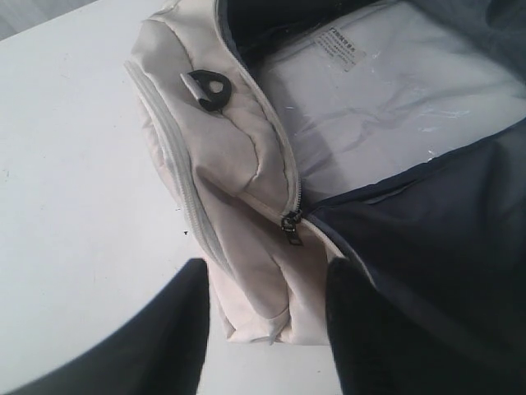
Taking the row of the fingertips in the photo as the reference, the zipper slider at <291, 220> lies above it.
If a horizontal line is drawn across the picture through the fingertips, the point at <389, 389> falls below it.
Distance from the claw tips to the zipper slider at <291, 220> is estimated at 15.9 cm.
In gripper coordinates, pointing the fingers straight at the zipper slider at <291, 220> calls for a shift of 1.8 cm right and 5.2 cm down.
